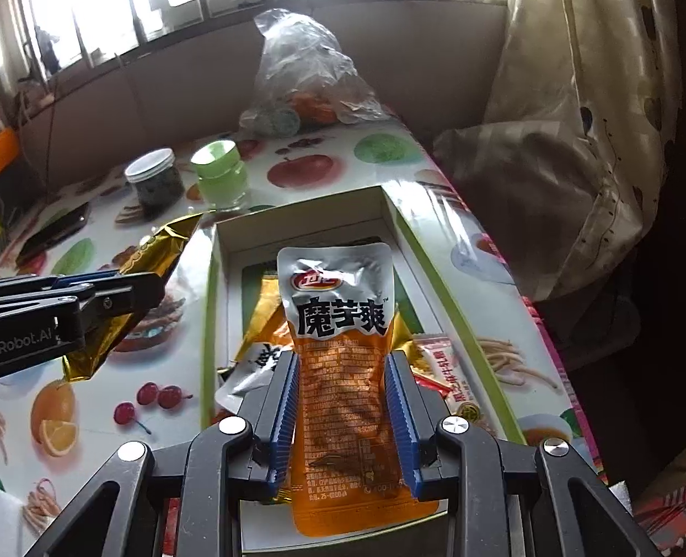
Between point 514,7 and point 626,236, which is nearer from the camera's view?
point 626,236

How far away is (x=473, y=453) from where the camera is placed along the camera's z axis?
2.60 inches

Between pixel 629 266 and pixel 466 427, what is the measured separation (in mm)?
675

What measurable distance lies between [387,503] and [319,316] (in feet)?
0.26

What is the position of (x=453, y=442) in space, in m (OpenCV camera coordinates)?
(0.026, 0.039, 0.071)

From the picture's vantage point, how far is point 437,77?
21.94 inches

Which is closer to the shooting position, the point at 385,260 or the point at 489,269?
the point at 385,260

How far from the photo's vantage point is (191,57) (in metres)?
0.48

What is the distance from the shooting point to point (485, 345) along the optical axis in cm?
20.0

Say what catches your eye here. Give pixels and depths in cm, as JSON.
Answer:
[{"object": "orange pouch", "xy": [342, 349], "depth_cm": 13.1}]

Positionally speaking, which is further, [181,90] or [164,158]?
[181,90]

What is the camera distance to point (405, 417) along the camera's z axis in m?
0.09

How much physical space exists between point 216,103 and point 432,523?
0.68 m

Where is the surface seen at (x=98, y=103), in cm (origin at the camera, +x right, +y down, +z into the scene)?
(-50.1, -35.7, 49.1)

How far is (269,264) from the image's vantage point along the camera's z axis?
27.8cm

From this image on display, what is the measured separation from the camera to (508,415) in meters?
0.14

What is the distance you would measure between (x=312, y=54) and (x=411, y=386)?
1.465ft

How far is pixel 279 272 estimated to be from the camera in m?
0.15
